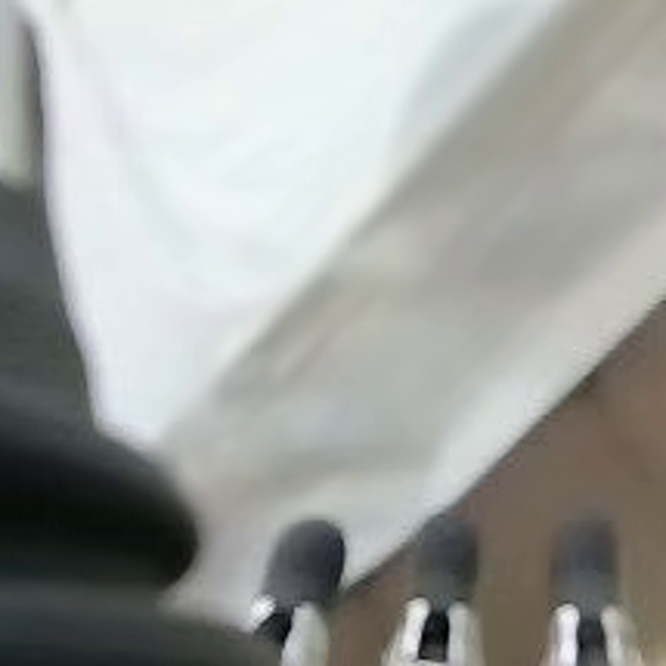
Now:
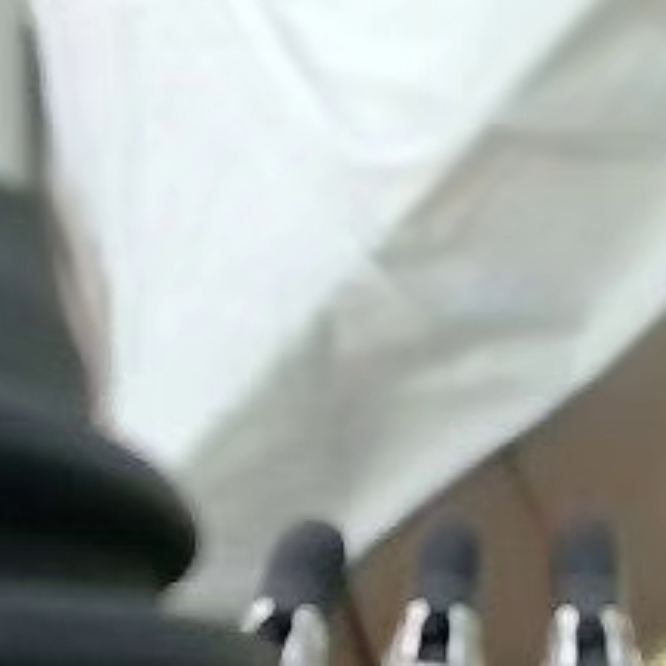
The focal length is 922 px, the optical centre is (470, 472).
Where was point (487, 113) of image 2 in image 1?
[326, 261]
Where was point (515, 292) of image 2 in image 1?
[366, 428]
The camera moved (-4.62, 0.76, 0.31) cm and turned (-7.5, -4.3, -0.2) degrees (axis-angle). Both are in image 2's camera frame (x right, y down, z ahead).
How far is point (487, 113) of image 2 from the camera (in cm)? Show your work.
Match in image 1: (326, 261)
Lens distortion: small
With the camera's turn undone = (326, 261) rotated by (7.5, 4.3, 0.2) degrees = (393, 131)
Parallax in x = 393 - 487 = -94 px
Pixels from centre = 393 - 470 = -77 px
Depth = (focal length * move right - pixels from centre * move ahead) / parallax = (922 * (-4.62) - (-77) * 0.31) / (-94) = (-4259.64 - (-23.87)) / (-94) = -4235.77 / (-94) = 45.1 cm
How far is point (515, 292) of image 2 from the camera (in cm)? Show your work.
Match in image 1: (366, 428)
Lens distortion: small
With the camera's turn undone = (366, 428) rotated by (7.5, 4.3, 0.2) degrees = (435, 306)
Parallax in x = 435 - 515 = -80 px
Pixels from centre = 435 - 470 = -35 px
Depth = (focal length * move right - pixels from centre * move ahead) / parallax = (922 * (-4.62) - (-35) * 0.31) / (-80) = (-4259.64 - (-10.85)) / (-80) = -4248.79 / (-80) = 53.1 cm
